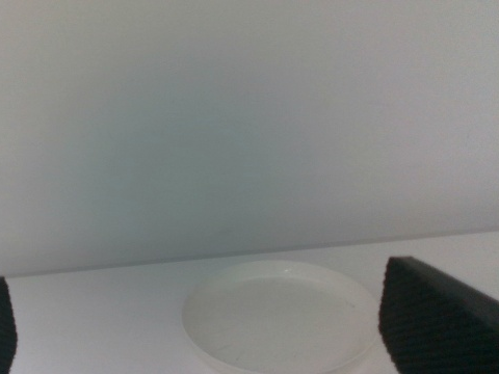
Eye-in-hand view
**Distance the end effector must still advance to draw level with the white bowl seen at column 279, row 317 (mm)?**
292mm

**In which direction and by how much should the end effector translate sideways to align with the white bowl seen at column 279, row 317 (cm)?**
right by 9.9cm

